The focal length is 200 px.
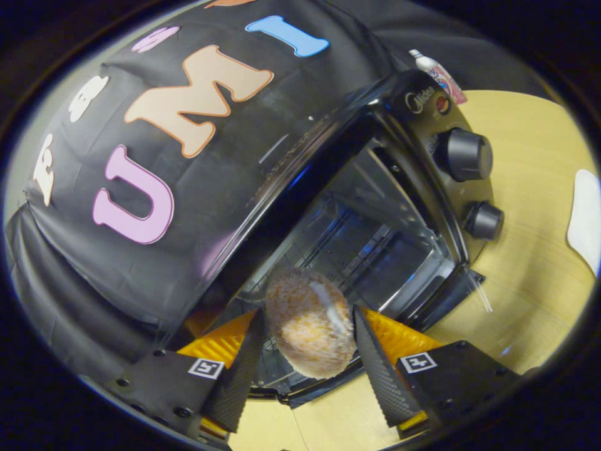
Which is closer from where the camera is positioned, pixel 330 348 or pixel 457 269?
pixel 330 348

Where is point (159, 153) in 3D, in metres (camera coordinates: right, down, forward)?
(-0.389, -0.230, 0.432)

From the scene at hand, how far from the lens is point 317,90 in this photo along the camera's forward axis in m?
0.489

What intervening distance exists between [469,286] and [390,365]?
12.8 cm

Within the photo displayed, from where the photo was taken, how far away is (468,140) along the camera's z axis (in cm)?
6.9

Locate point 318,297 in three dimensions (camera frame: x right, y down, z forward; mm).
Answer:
(10, 48, 111)

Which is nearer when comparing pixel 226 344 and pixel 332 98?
pixel 226 344

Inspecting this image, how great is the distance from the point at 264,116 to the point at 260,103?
5.2cm

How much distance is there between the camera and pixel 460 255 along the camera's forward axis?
0.132m

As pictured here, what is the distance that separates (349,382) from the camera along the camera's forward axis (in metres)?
0.131

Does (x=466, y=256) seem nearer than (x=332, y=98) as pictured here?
Yes

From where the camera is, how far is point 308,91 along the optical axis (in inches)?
19.04

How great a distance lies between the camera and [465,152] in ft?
0.236

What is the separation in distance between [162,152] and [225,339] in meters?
0.571

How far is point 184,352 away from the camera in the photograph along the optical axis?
67 millimetres

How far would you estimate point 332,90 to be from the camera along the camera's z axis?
0.498 meters

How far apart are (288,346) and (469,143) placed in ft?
0.525
